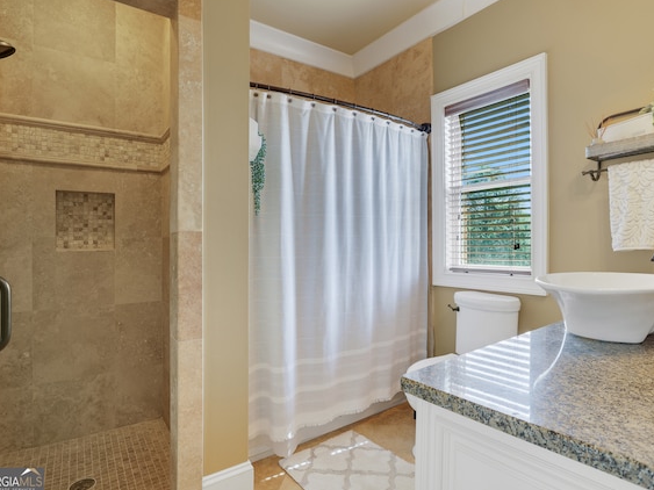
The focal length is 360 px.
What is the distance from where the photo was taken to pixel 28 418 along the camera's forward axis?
81.2 inches

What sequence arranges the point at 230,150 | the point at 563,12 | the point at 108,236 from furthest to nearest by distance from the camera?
1. the point at 108,236
2. the point at 563,12
3. the point at 230,150

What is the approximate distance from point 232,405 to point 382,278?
4.00 feet

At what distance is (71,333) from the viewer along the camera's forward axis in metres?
2.18

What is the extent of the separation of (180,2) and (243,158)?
639 mm

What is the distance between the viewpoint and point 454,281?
8.07 feet

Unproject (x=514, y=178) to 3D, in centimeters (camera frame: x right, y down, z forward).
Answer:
(116, -41, 216)

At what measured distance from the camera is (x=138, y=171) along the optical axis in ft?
7.74

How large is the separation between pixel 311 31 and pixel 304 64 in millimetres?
249

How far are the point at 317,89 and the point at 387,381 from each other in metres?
2.41

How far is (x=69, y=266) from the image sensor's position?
219cm

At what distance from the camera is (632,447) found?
1.54 feet

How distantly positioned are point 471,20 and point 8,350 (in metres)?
3.40

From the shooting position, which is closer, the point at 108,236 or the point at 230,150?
the point at 230,150

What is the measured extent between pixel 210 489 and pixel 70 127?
2075mm

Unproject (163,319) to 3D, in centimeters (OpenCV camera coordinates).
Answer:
(-109, 50, 244)

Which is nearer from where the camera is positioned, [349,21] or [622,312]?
[622,312]

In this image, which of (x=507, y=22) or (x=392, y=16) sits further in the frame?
(x=392, y=16)

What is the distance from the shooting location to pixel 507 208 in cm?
222

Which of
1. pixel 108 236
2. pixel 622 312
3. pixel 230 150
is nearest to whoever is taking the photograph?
pixel 622 312

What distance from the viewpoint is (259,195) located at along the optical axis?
1.90 meters

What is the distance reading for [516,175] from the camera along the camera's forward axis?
2.15 metres

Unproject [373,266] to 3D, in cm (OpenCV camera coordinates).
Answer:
(31, 14, 234)
